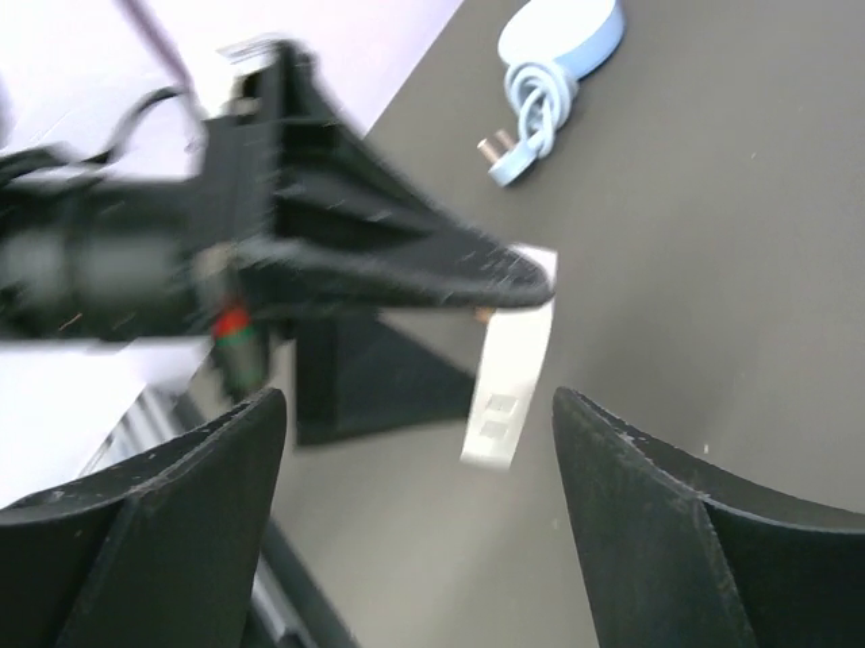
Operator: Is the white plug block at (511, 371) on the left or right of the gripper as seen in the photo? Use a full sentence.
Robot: For alignment with the white plug block at (511, 371), the direction of travel is right.
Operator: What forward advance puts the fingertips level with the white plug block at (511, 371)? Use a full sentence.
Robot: The fingertips would come level with the white plug block at (511, 371) after a forward move of 0.010 m.
